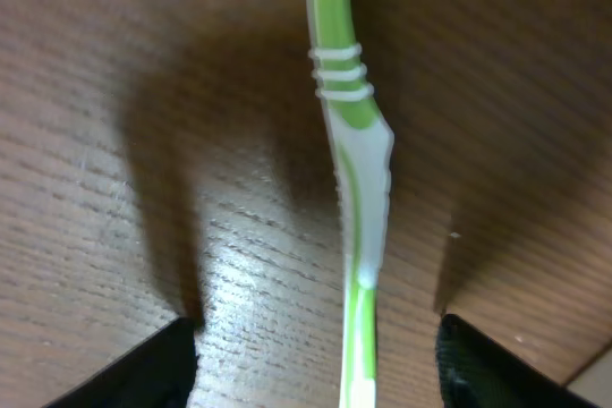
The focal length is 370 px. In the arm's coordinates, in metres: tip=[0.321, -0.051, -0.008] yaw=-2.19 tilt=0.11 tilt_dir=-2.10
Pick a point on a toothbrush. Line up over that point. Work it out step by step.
Toothbrush: pixel (359, 132)
Where the gripper would land: (302, 313)
Offset right in the image ~ 0.012 m
Offset up in the image ~ 0.052 m
Image right, in the arm's axes = (cos(yaw), sin(yaw)) = (cos(-2.19), sin(-2.19)) = (-0.580, -0.814)
Image up, in the arm's axes = (-sin(yaw), cos(yaw)) = (0.814, -0.580)
Move = offset right * image right + offset up * image up = 0.012 * (-0.580, -0.814) + 0.052 * (0.814, -0.580) = (0.035, -0.040) m
Goal = tip + move = (0.321, -0.051) + (0.035, -0.040) = (0.356, -0.091) m
Length of the move = sqrt(0.035**2 + (-0.040)**2) = 0.053 m
Lined up already (within 0.02 m)? 0.053 >= 0.02, so no
